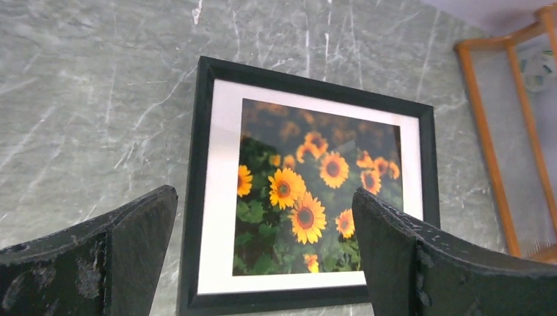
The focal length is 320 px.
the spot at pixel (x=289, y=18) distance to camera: 54 centimeters
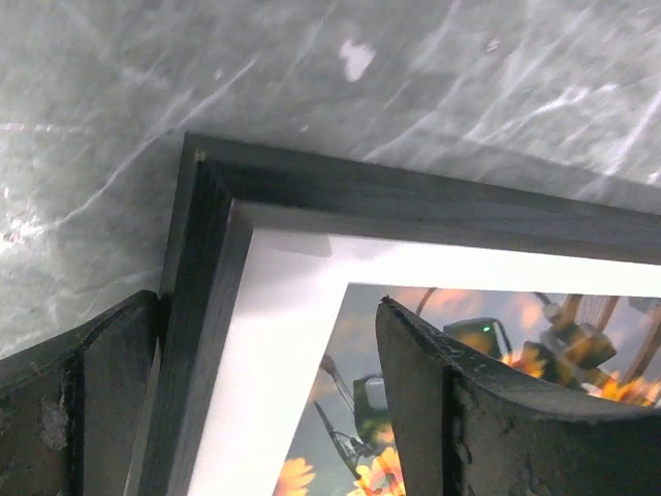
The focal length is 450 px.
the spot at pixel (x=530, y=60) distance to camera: 18 centimeters
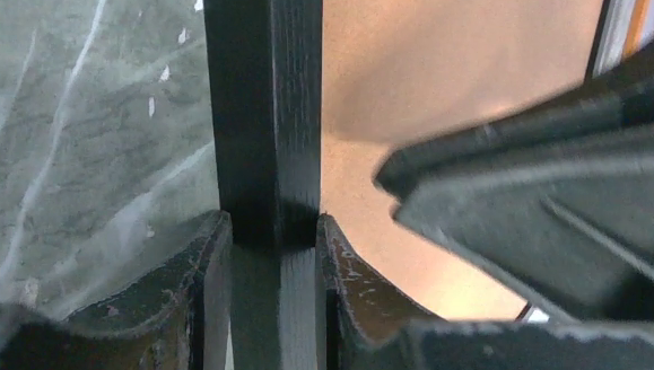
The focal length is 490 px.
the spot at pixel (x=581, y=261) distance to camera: 13 centimeters
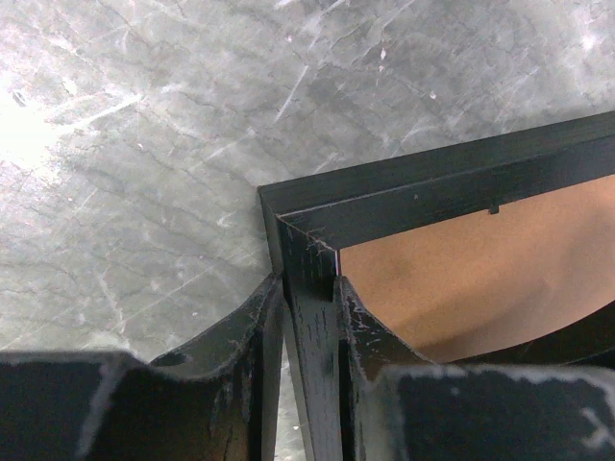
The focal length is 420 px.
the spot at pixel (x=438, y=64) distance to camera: 15 centimeters
